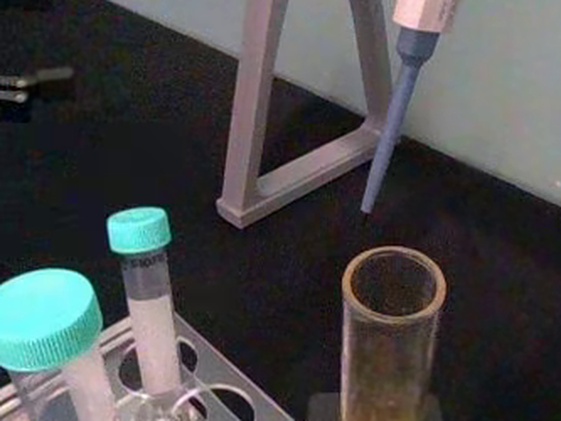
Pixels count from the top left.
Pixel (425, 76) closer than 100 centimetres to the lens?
yes
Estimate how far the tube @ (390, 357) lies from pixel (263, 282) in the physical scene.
approximately 28.7 centimetres
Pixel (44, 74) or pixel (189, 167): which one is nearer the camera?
pixel (44, 74)
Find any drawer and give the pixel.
No drawer in view, so I can't say.
